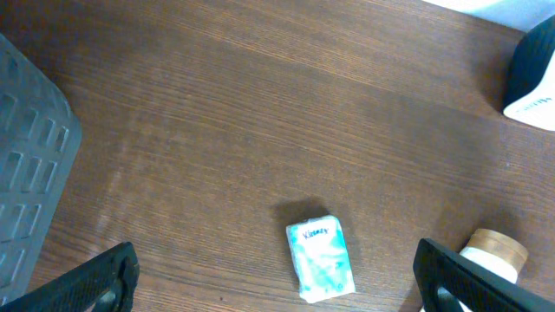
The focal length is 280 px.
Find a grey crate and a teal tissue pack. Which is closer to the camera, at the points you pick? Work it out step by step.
Grey crate: at (39, 122), depth ≈ 21.2 cm
Teal tissue pack: at (315, 235), depth ≈ 27.9 cm
Depths: 21.2 < 27.9
Closer to the camera: grey crate
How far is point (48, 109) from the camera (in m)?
0.222
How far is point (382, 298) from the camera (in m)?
0.302
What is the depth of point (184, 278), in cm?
28.2
